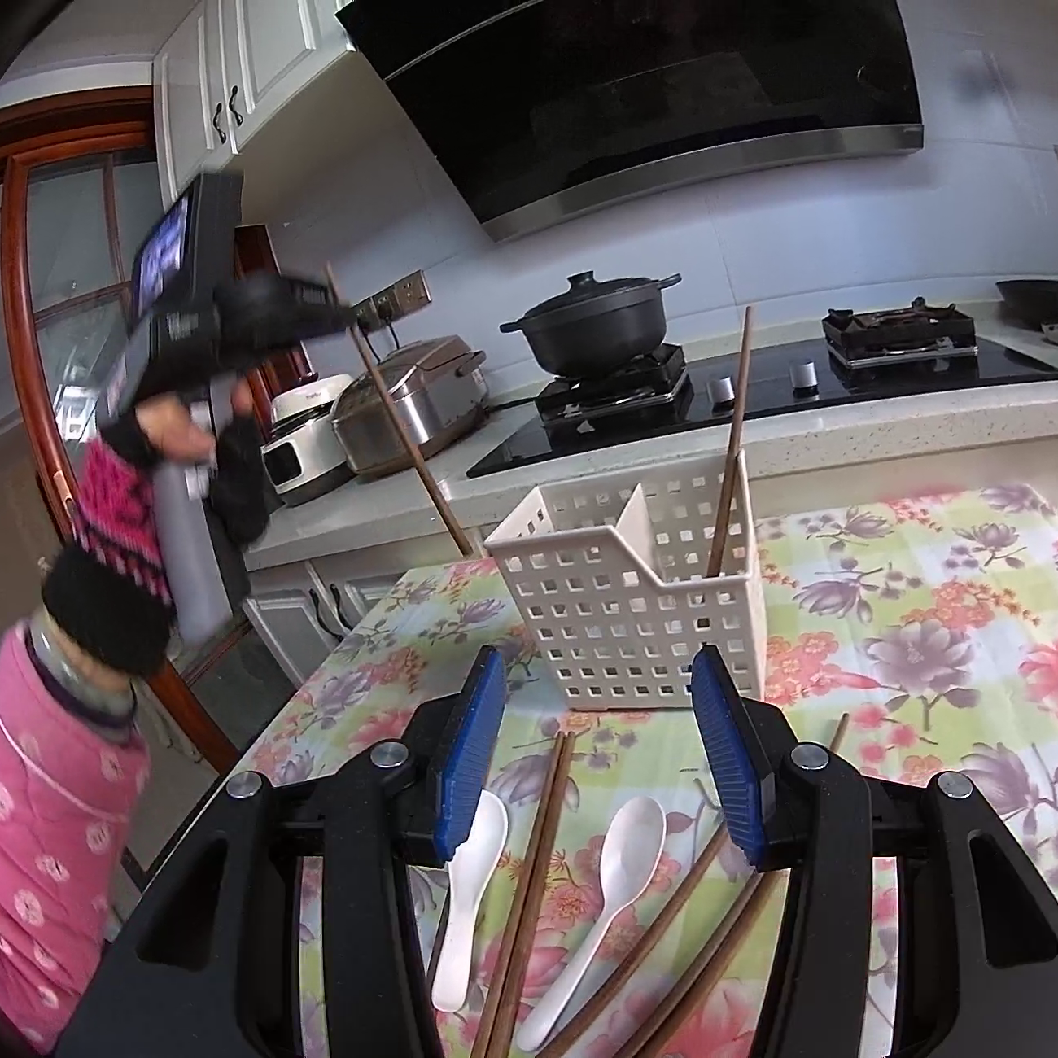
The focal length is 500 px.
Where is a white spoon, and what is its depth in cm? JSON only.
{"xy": [636, 835], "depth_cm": 22.9}
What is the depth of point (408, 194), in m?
0.952
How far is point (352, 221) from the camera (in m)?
1.014
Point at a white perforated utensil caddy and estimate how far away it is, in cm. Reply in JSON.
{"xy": [600, 560], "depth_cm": 27.5}
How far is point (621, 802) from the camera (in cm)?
27.3
